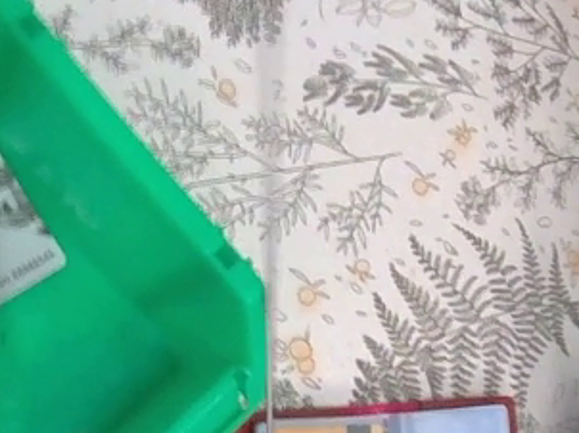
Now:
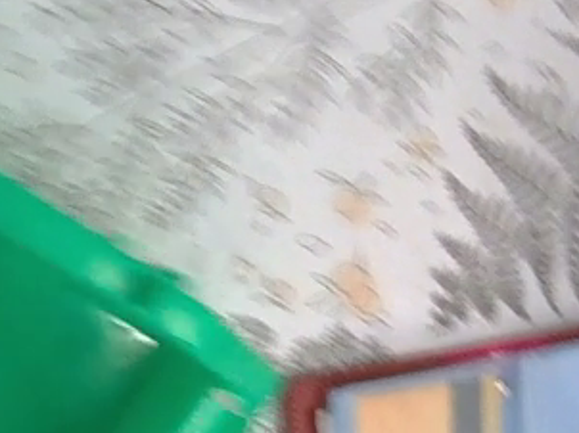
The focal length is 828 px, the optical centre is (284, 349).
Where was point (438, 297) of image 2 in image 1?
[359, 382]
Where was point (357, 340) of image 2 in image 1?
[296, 394]
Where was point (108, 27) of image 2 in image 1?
[172, 137]
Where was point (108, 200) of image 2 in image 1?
hidden
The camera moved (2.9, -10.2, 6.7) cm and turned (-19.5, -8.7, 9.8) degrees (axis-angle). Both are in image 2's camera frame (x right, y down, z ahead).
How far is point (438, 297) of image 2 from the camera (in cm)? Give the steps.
In image 1: (359, 382)
Lens distortion: small
Corrected for the turn = (359, 382) rotated by (19.5, 8.7, -9.8) degrees = (476, 64)
Parallax in y = 64 - 297 = -233 px
Pixels from centre = 64 - 349 = -285 px
Depth = (focal length × move down - pixels from centre × move ahead) / parallax = (828 × (-10.2) - (-285) × 6.7) / (-233) = (-8445.6 - (-1909.5)) / (-233) = -6536.1 / (-233) = 28.1 cm
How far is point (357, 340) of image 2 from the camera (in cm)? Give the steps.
In image 1: (296, 394)
Lens distortion: small
Corrected for the turn = (296, 394) rotated by (19.5, 8.7, -9.8) degrees = (410, 91)
Parallax in y = 91 - 340 = -249 px
Pixels from centre = 91 - 349 = -258 px
Depth = (focal length × move down - pixels from centre × move ahead) / parallax = (828 × (-10.2) - (-258) × 6.7) / (-249) = (-8445.6 - (-1728.6)) / (-249) = -6717 / (-249) = 27.0 cm
